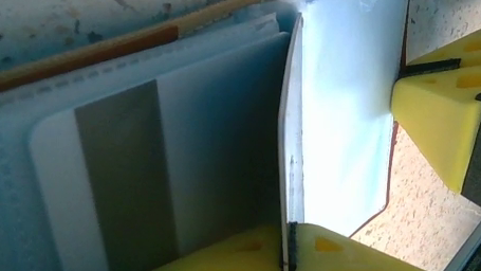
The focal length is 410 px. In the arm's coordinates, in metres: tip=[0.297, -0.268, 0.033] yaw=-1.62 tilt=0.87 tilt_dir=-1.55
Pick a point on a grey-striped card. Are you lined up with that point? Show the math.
Grey-striped card: at (114, 180)
Going straight down, the gripper lands at: (250, 221)
Error right in the image ≈ -0.029 m
Error up in the image ≈ 0.028 m
Image right, in the arm's axes = (cos(yaw), sin(yaw)) = (cos(-1.62), sin(-1.62)) = (-0.049, -0.999)
Image up, in the arm's axes = (-sin(yaw), cos(yaw)) = (0.999, -0.049)
Move = error right * image right + error up * image up = -0.029 * (-0.049, -0.999) + 0.028 * (0.999, -0.049) = (0.029, 0.028) m
Target = tip + move = (0.297, -0.268) + (0.029, 0.028) = (0.326, -0.240) m
Distance to move = sqrt(0.029^2 + 0.028^2) = 0.040 m
Lined up (within 0.02 m)? 0.040 >= 0.02, so no
